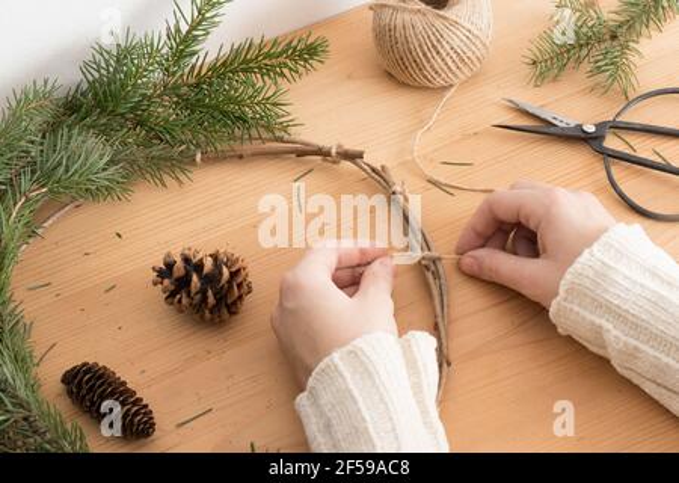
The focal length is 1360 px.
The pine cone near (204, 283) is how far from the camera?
96.2 cm

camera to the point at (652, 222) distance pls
103.5 cm

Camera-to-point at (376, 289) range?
95.5 cm

